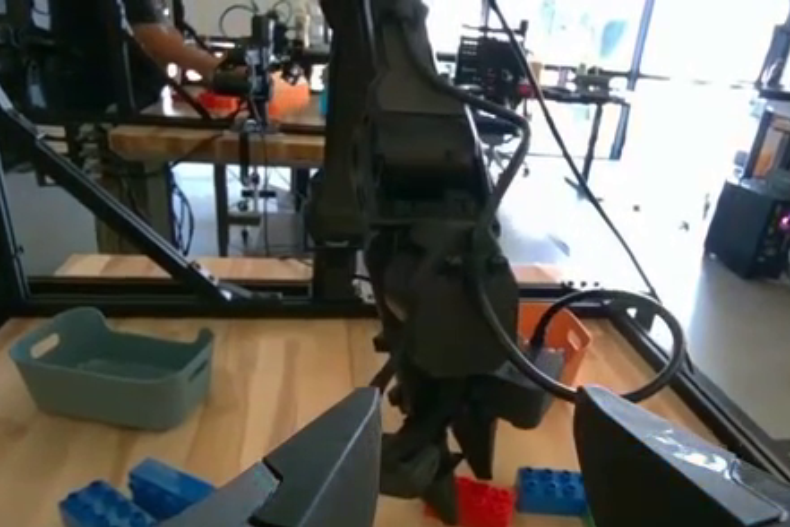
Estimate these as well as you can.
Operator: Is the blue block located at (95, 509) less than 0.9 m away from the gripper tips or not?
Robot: Yes.
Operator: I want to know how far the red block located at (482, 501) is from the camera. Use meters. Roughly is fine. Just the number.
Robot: 0.44
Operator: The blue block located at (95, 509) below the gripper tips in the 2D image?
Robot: Yes.
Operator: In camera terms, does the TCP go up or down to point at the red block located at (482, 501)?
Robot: down
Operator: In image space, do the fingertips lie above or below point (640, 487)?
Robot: Above.
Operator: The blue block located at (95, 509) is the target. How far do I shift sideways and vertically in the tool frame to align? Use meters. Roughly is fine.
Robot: left: 0.24 / down: 0.20
